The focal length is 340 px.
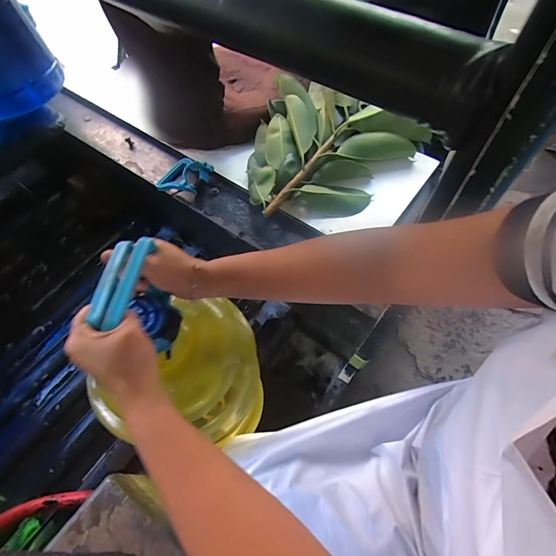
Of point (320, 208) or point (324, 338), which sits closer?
point (320, 208)

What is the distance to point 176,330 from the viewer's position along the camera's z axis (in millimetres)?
421

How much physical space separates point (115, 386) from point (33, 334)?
0.824 m

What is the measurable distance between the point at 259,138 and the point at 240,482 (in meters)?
0.844

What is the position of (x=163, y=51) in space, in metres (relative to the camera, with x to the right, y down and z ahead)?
(-0.239, -0.475, 0.707)

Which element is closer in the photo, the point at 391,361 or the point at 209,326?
the point at 209,326

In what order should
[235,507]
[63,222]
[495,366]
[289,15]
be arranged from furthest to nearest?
[63,222], [289,15], [495,366], [235,507]

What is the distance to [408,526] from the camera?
39.5 centimetres

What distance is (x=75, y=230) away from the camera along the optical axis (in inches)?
43.97

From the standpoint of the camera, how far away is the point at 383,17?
40.3 centimetres

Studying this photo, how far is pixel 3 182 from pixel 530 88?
124.3cm

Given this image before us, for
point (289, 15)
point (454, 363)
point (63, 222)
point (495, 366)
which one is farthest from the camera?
point (454, 363)

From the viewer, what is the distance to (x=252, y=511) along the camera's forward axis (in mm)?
259

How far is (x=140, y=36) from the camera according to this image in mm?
687

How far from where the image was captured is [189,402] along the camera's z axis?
48.6cm

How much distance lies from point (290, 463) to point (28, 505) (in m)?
0.607

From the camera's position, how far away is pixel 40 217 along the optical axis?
3.654 ft

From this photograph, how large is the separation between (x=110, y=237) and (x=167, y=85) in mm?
501

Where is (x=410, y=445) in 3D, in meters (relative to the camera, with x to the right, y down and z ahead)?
(0.183, 0.231, 0.467)

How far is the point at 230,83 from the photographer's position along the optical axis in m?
1.093

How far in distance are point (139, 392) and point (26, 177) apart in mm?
1030

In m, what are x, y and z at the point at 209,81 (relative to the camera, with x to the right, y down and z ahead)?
(-0.163, -0.470, 0.806)

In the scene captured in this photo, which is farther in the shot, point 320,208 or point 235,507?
point 320,208
